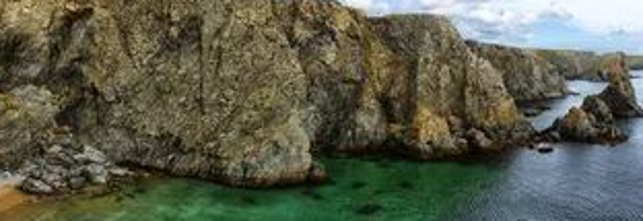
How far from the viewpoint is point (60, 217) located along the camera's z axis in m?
30.4

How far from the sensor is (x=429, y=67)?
6295 centimetres

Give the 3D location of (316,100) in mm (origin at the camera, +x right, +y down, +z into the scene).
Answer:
(-650, -1140, 58915)

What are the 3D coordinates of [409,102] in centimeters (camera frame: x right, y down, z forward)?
(975, -94, 6111)

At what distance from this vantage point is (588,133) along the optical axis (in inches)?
2678

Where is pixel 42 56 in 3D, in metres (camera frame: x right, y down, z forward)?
(-23.15, -4.44, 43.42)

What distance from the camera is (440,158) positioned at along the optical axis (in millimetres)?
54980

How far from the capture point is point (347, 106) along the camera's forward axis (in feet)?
194

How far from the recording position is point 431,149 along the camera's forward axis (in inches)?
2191

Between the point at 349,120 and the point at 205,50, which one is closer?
the point at 205,50

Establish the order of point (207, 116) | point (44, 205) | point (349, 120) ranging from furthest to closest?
1. point (349, 120)
2. point (207, 116)
3. point (44, 205)

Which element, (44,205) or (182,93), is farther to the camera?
(182,93)

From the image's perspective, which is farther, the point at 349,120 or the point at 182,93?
the point at 349,120

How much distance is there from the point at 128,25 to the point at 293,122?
657 inches

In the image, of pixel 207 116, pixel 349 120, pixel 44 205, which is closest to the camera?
pixel 44 205

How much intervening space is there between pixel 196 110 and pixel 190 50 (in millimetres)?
5487

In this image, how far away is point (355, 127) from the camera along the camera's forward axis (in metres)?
57.3

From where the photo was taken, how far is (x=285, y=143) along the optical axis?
43.4m

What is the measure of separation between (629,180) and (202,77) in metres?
38.7

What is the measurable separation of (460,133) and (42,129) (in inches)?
1655

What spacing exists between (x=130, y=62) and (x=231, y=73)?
8.72 m

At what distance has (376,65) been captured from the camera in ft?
209

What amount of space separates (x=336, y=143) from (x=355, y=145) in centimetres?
201
